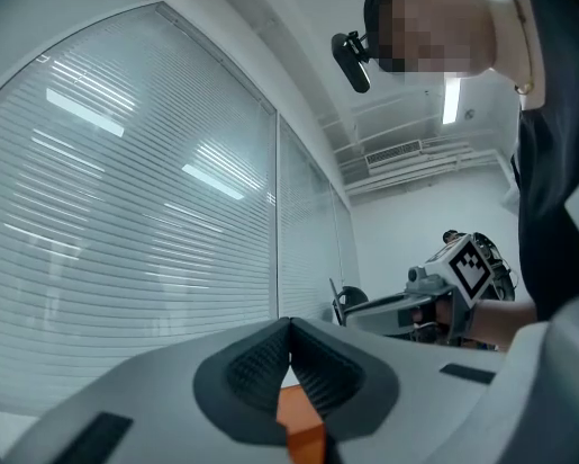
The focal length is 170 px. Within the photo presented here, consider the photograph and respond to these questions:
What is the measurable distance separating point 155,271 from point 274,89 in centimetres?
150.8

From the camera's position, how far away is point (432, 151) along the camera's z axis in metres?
1.980

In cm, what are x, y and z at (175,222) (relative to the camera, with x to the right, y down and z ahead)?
(-32.4, -2.7, 42.9)

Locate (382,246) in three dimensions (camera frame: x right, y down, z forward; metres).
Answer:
(1.430, 0.216, 2.408)

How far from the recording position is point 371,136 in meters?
2.263

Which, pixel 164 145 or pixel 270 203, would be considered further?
pixel 270 203

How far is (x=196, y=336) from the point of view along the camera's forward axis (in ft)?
1.323

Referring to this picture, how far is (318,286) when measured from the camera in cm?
109.5

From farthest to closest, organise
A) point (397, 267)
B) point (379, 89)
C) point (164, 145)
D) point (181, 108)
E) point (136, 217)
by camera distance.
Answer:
1. point (397, 267)
2. point (379, 89)
3. point (181, 108)
4. point (164, 145)
5. point (136, 217)

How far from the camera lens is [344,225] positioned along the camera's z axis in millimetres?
2116

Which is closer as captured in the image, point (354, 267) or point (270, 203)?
point (270, 203)

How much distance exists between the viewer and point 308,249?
1.075m

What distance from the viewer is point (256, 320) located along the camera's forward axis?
60.6 centimetres

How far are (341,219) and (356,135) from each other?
4.519 ft

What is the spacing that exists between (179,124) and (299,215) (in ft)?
2.587

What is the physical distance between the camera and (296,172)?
1.155 meters

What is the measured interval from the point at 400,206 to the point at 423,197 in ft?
1.393

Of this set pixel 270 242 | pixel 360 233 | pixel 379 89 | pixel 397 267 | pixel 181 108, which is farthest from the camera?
pixel 360 233

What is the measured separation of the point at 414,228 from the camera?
2279 mm

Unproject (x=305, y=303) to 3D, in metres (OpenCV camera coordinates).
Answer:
(0.089, 0.400, 0.904)

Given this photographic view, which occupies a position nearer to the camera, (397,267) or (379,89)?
(379,89)

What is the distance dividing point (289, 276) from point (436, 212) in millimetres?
2728

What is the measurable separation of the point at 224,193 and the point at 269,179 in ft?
1.043
